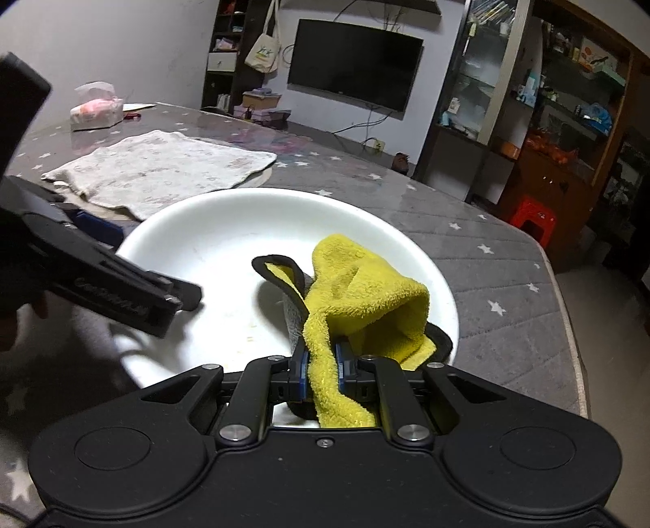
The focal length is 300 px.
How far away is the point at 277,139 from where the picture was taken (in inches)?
22.49

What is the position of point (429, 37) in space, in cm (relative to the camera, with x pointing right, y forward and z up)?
(75.2, 161.6, 166.8)

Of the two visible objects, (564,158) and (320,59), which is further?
(320,59)

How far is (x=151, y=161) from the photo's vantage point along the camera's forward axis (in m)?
0.378

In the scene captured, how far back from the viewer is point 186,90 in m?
2.082

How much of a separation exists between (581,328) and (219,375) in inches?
90.33

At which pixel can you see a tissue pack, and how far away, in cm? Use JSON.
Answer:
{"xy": [96, 112], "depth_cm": 45.4}

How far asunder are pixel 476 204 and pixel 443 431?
6.519 ft

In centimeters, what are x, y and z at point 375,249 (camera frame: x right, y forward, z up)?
(4.3, 25.7, 1.7)

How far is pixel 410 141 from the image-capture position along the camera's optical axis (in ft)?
6.856

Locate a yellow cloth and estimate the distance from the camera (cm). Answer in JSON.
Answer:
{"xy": [358, 293], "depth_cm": 13.5}

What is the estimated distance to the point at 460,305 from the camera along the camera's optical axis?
0.264 meters

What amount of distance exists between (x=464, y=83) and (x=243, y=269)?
2.011 meters

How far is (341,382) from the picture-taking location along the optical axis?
0.319ft

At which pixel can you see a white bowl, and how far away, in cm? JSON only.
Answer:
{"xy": [211, 236], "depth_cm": 24.2}

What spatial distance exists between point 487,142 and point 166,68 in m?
2.397

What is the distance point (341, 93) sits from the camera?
2.101 m

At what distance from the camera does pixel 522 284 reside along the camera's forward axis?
328 mm

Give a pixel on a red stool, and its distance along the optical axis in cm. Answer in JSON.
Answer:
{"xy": [532, 219], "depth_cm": 161.0}

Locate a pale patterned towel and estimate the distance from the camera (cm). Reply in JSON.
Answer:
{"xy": [163, 171], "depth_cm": 35.9}

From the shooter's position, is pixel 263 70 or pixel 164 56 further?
pixel 263 70

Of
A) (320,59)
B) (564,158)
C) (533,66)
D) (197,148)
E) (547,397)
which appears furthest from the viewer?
(320,59)
